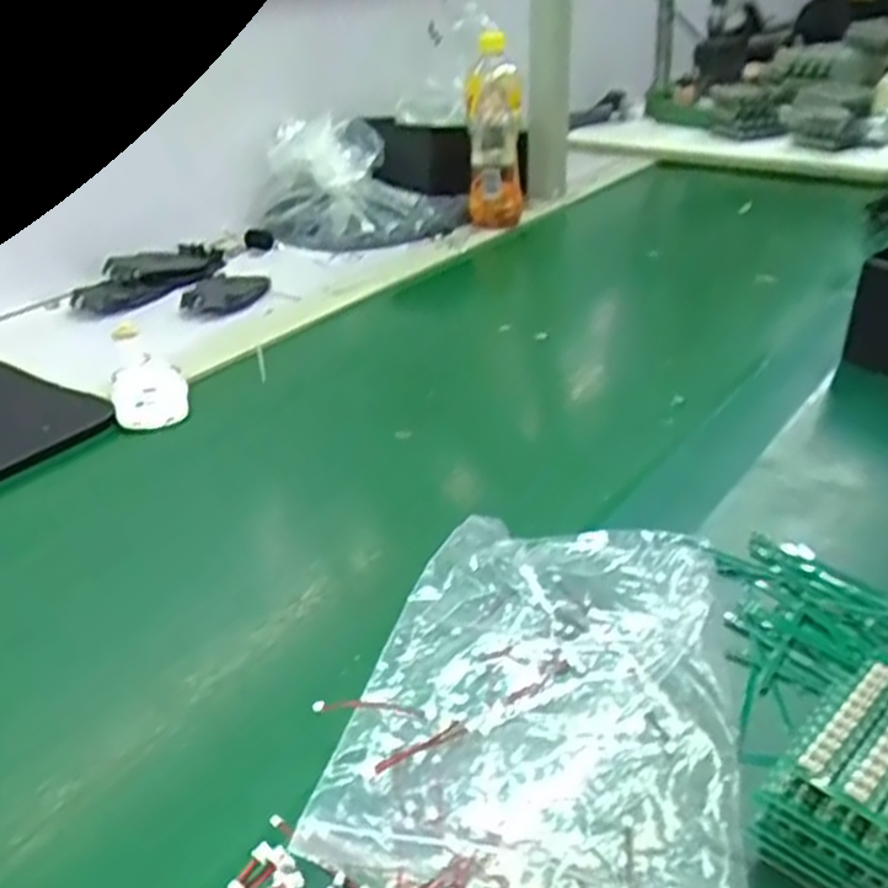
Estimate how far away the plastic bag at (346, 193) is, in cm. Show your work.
Edges: (268, 189), (468, 214)
Physical size ≈ 24.8 cm
Size in the image = sqrt((468 - 268)^2 + (214 - 189)^2) = 202 px
Focal length ≈ 920 px
Distance = focal length * physical size / size in the image = 920 * 24.8 / 202 = 113.0 cm
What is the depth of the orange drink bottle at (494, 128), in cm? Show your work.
Edges: (494, 28), (494, 229)
Physical size ≈ 23.9 cm
Size in the image = 229 - 28 = 201 px
Distance = focal length * physical size / size in the image = 920 * 23.9 / 201 = 109.4 cm
